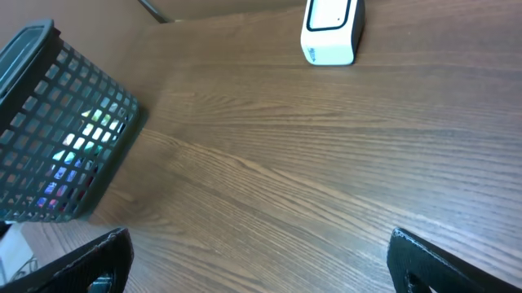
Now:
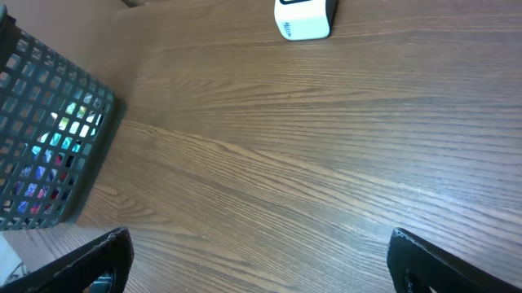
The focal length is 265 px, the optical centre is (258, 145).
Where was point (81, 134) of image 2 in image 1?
[103, 140]
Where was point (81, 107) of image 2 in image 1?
[107, 115]
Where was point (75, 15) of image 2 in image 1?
[109, 28]
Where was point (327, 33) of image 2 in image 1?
[351, 61]
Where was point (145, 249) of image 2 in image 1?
[157, 258]
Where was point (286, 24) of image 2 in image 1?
[311, 49]
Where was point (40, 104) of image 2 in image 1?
[70, 110]
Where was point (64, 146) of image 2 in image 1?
[86, 150]
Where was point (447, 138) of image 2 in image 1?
[468, 173]
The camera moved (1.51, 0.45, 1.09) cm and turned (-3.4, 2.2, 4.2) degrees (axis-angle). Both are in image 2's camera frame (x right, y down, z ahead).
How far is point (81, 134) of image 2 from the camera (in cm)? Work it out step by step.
Match in image 1: (103, 140)
Lens distortion: small
Corrected for the turn = (103, 140) rotated by (3.4, -2.2, -4.2) degrees = (88, 136)
Parallax in x = 88 - 81 = 7 px, too small to triangulate
Estimated depth: about 59.0 cm
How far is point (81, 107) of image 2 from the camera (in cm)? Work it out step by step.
Match in image 1: (107, 115)
Lens distortion: small
Corrected for the turn = (107, 115) rotated by (3.4, -2.2, -4.2) degrees = (90, 110)
Parallax in x = 90 - 81 = 9 px, too small to triangulate
Estimated depth: about 58.4 cm
